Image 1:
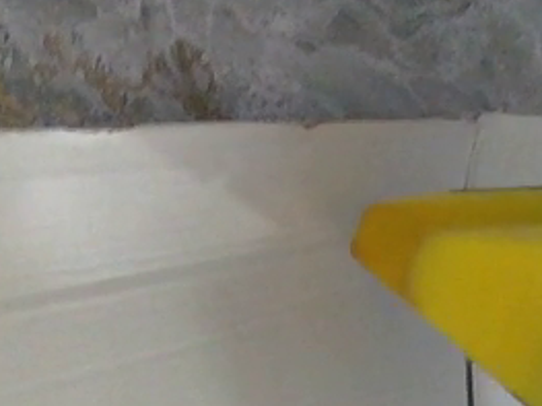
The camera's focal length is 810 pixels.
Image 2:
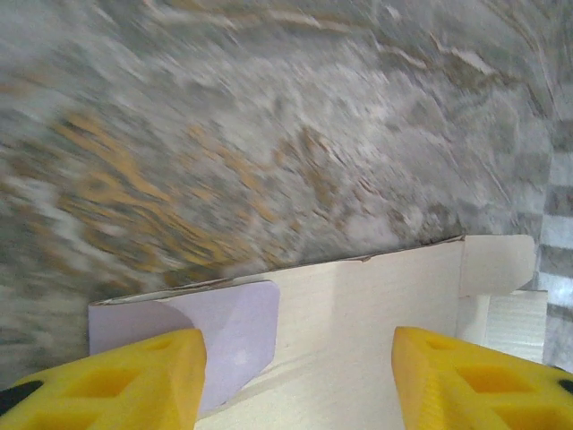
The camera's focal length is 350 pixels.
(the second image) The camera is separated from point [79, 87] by 74 millimetres.
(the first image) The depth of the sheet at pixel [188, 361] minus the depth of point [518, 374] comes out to 58 millimetres.
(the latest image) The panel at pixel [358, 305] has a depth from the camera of 145 millimetres.
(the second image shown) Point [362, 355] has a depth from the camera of 151 millimetres.
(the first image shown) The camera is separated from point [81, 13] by 192 millimetres.
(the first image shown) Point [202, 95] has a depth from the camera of 219 millimetres.
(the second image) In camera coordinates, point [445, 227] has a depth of 189 millimetres.
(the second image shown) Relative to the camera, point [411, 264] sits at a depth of 167 millimetres.
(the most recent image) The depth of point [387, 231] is 154 millimetres.
